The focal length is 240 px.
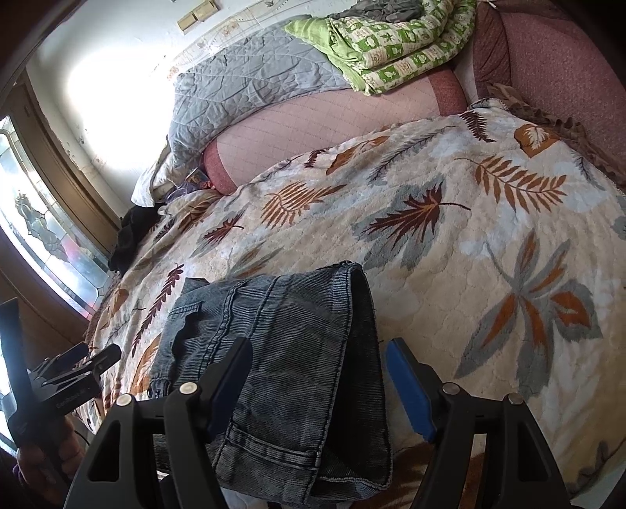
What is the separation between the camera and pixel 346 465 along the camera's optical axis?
113mm

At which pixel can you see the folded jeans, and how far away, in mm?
(298, 352), 156 mm

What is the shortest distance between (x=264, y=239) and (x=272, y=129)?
381mm

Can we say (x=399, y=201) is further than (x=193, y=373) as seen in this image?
Yes

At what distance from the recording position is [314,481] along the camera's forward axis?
10.3 cm

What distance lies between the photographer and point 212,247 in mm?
446

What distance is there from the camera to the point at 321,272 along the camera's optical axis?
199mm

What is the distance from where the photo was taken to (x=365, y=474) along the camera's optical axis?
4.21 inches

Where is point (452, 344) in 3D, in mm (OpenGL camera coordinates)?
(104, -53, -158)

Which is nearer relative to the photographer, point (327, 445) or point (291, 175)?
point (327, 445)

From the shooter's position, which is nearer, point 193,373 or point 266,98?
point 193,373

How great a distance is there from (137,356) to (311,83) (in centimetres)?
69.9

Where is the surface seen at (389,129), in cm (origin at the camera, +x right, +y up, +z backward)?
(16.9, 34.1, -46.8)

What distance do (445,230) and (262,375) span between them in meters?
0.23

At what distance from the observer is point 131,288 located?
0.51 metres

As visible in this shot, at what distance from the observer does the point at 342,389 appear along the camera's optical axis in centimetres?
15.0

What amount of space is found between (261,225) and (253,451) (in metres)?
0.36

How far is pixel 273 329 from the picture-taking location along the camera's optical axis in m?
0.17
